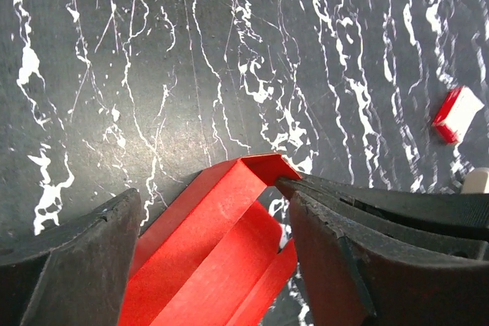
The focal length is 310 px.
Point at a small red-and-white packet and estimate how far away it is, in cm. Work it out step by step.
Position in the image: (462, 105)
Opposite edges: (441, 105), (470, 122)
Apparent size = √((470 - 441)² + (122 - 105)²) = 34 px
True size ≈ 4.1 cm
Distance = focal length × true size / apparent size = 310 × 4.1 / 34 = 37.4 cm
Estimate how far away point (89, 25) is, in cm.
23.7
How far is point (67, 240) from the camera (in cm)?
8.4
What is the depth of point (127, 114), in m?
0.241
